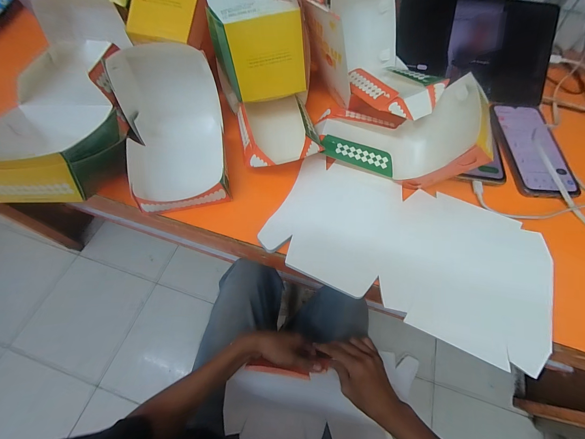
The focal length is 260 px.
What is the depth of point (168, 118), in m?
0.280
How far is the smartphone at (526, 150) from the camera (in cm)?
38.5
